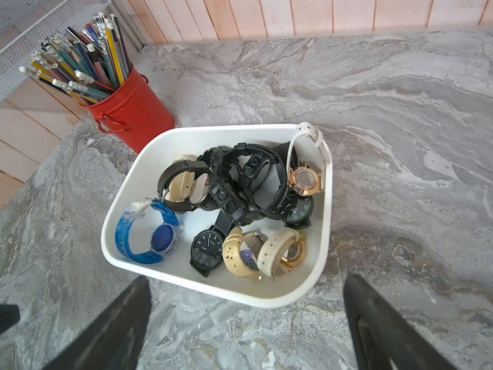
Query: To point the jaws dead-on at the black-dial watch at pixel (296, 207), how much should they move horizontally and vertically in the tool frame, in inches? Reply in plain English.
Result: The sideways and vertical offset from the gripper's axis to the black-dial watch at pixel (296, 207) is 1.8 in to the right and 2.6 in down.
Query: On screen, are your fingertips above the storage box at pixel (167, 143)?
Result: No.
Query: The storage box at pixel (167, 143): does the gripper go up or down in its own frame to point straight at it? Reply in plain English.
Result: For pointing at the storage box at pixel (167, 143), the required vertical shift in the gripper frame is down.
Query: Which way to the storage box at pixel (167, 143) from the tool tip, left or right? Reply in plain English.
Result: Horizontally, the storage box at pixel (167, 143) is offset from the gripper to the left.
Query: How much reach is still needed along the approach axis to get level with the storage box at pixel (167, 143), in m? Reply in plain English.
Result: The forward distance from the fingertips along the gripper's axis to the storage box at pixel (167, 143) is 0.238 m.
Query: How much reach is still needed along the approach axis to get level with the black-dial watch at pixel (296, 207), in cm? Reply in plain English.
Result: Moving straight along its axis, the tool tip reaches the level of the black-dial watch at pixel (296, 207) after 13.1 cm.
